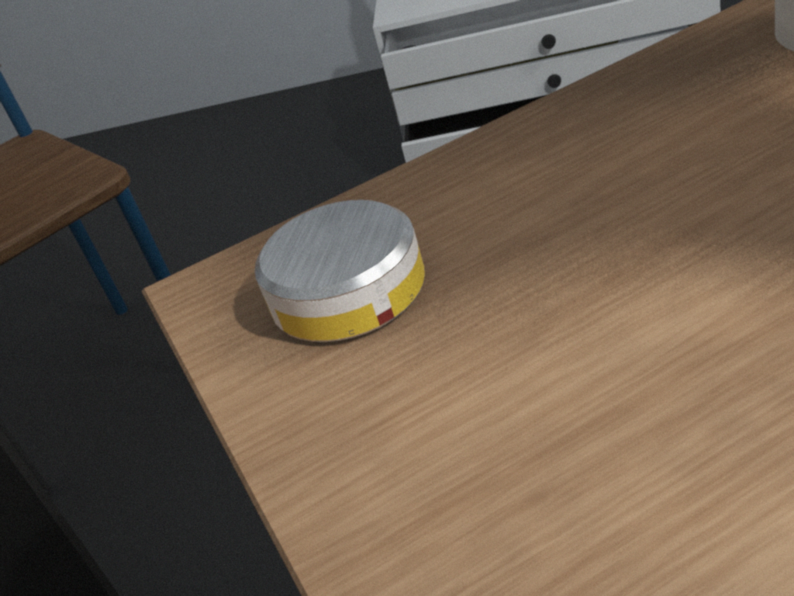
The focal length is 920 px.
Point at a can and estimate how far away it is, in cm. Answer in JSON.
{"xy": [340, 271], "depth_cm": 44.7}
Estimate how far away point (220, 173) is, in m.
2.525
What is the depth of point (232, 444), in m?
0.421
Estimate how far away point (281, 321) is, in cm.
46.5
